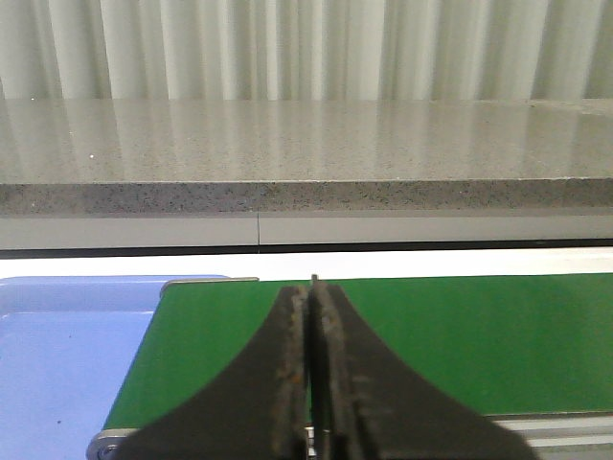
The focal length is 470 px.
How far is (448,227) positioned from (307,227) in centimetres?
17.6

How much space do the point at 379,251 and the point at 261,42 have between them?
65.7 cm

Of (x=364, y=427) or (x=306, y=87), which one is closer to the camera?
(x=364, y=427)

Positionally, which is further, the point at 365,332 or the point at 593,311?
the point at 593,311

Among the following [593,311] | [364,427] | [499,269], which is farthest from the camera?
[499,269]

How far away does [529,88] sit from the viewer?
3.453ft

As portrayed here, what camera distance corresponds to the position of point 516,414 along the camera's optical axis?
261 millimetres

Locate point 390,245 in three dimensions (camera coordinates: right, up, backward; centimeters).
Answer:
(10.6, -4.7, -60.0)

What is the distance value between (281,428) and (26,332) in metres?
0.458

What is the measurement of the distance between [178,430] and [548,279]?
0.399 m

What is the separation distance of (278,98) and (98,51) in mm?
411

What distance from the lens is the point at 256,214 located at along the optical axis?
574 mm

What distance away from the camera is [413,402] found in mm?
68

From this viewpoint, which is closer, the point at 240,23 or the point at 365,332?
the point at 365,332

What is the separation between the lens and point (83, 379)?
37.7 centimetres

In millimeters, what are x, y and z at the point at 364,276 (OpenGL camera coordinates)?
(65, -77, -530)

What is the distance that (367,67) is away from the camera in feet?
3.437

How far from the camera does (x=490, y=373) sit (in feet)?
0.953

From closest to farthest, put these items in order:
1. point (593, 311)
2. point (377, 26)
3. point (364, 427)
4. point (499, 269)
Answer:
point (364, 427), point (593, 311), point (499, 269), point (377, 26)

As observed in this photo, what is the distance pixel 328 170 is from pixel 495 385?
1.175 ft

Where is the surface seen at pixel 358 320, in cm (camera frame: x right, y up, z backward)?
(1.1, -2.4, -9.9)

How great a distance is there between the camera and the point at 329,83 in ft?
3.539

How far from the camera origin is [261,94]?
3.615 feet
